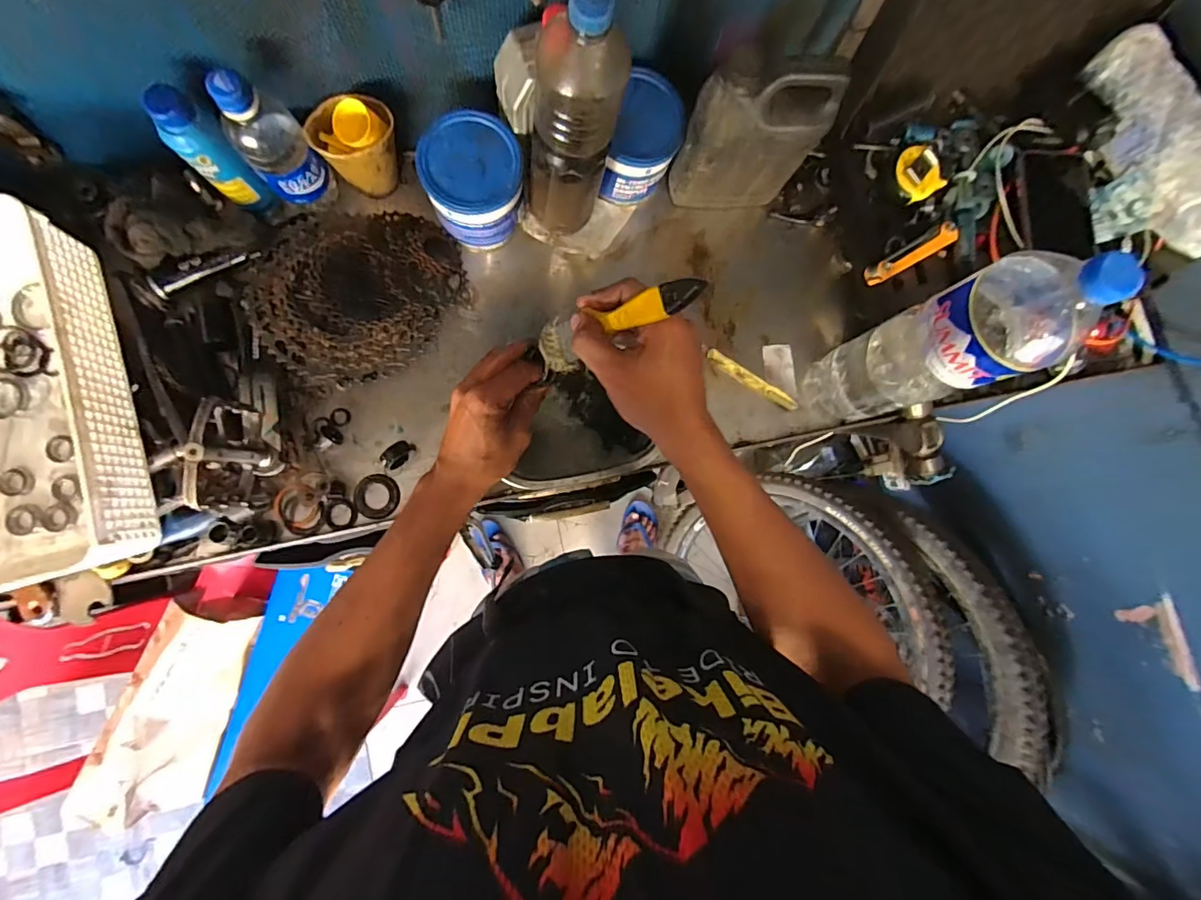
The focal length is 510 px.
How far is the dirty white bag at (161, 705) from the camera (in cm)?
78.2
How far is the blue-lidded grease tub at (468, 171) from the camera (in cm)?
54.3
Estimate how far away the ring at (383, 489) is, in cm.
56.5
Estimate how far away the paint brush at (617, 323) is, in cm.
37.8
